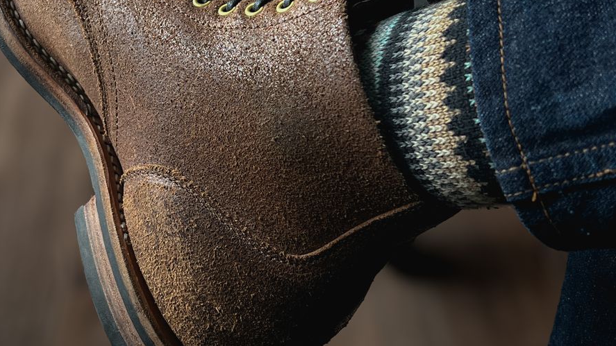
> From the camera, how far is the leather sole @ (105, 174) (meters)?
0.775m
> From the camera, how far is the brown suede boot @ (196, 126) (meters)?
0.720m
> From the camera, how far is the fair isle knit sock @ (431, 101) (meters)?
0.670m
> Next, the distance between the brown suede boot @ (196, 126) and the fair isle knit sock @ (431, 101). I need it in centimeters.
12.5cm
